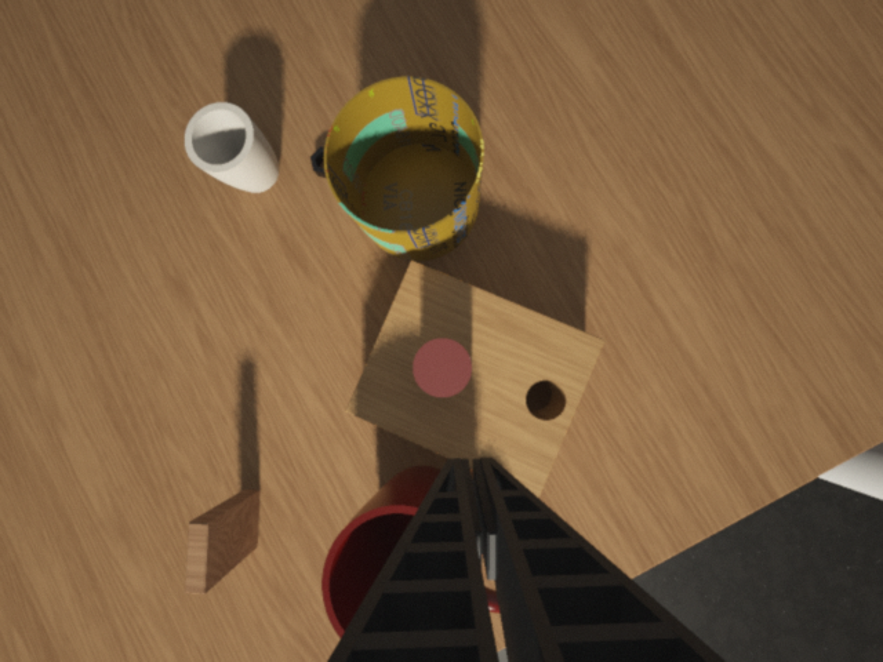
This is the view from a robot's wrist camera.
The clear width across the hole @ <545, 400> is 2.5 cm.
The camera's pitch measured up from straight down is 6°.
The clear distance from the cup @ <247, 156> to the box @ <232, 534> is 22.1 cm.
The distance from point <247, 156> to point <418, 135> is 11.7 cm.
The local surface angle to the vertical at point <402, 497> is 3°.
